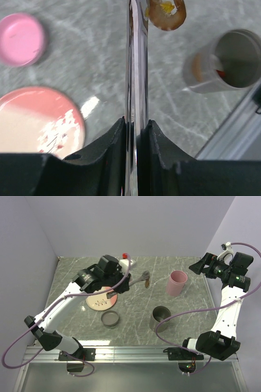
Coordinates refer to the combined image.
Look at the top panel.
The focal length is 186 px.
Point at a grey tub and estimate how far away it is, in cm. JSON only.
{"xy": [231, 59], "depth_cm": 41.5}
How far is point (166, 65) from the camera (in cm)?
45.1
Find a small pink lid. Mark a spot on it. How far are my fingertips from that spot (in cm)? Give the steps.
Where the fingertips would meet: pixel (138, 122), depth ≈ 14.9 cm
Small pink lid: pixel (19, 38), depth ≈ 40.4 cm
Ahead = object depth − fingertip depth = 40.4 − 14.9 = 25.5 cm
Right of the fingertips ≈ -27.1 cm
Down from the fingertips ≈ -15.5 cm
Distance = √(ahead² + right² + down²) = √(25.5² + (-27.1)² + (-15.5)²) = 40.3 cm
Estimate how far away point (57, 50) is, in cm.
42.0
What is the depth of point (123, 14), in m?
0.438
